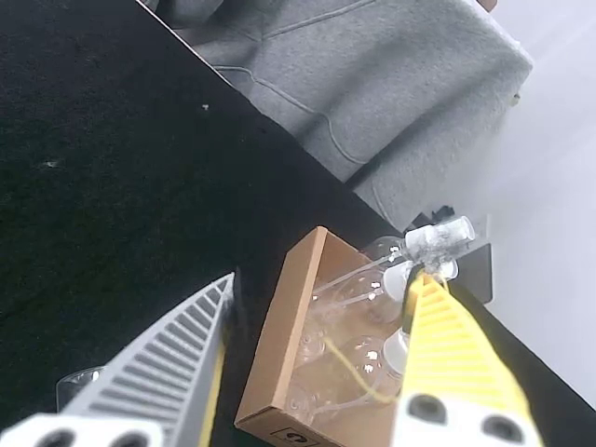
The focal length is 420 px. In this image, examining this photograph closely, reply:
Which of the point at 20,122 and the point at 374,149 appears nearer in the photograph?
the point at 20,122

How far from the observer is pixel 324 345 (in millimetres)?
350

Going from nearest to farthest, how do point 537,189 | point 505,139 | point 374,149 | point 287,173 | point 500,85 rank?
1. point 287,173
2. point 500,85
3. point 374,149
4. point 537,189
5. point 505,139

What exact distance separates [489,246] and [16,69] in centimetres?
153.8

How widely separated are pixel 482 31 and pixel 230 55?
371 mm

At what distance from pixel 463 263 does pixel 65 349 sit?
1566 mm

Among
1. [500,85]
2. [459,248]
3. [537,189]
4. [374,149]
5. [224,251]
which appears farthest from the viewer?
[537,189]

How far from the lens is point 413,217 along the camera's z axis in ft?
2.159

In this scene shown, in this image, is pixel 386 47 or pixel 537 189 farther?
pixel 537 189

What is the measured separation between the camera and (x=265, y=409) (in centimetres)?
24.4

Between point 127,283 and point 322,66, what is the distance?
0.441 metres

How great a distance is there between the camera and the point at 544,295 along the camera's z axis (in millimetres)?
1164

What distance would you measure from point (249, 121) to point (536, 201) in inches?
51.95

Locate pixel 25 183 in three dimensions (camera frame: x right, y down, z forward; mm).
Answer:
(-176, -23, 284)

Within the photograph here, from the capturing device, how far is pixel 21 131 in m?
0.303

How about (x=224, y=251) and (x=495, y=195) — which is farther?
(x=495, y=195)

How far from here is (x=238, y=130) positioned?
0.437m

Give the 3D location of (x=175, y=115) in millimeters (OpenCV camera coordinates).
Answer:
(-105, -98, 398)

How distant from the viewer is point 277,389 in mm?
245

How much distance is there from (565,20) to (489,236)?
0.950 m

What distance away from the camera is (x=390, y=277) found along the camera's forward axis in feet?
0.867

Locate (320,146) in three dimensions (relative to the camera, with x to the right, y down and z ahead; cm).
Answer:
(5.3, -11.4, 66.4)

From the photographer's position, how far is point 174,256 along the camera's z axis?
0.318 meters
